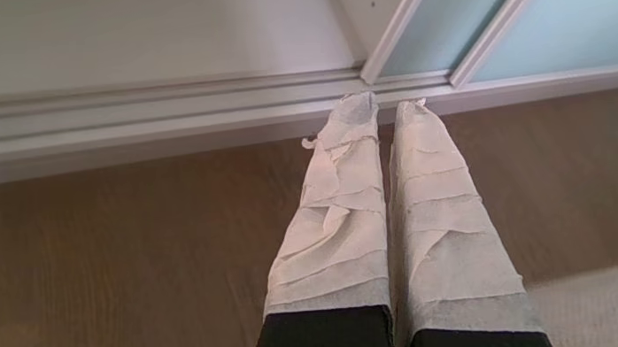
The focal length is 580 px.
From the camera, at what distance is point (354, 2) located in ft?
3.541

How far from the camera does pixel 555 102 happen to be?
1242mm

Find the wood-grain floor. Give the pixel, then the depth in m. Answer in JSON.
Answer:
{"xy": [24, 275], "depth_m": 0.786}

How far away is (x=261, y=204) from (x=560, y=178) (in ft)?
2.007

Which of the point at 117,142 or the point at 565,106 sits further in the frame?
the point at 565,106

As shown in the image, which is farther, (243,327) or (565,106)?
(565,106)

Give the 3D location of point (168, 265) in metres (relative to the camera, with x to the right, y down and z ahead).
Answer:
(-0.203, 0.132, 0.852)

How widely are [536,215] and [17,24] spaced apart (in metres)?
0.968

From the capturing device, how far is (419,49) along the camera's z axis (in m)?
1.014

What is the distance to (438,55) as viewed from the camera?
1.054 meters

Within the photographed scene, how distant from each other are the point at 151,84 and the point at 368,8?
1.335ft

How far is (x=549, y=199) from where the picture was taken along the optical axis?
110.1cm

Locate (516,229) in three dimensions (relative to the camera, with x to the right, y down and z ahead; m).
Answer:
(0.378, 0.102, 1.045)

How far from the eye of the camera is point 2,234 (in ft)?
2.637

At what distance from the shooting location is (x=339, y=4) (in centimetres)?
113.5

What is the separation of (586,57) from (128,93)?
0.959 meters

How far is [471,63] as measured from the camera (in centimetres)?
107.4
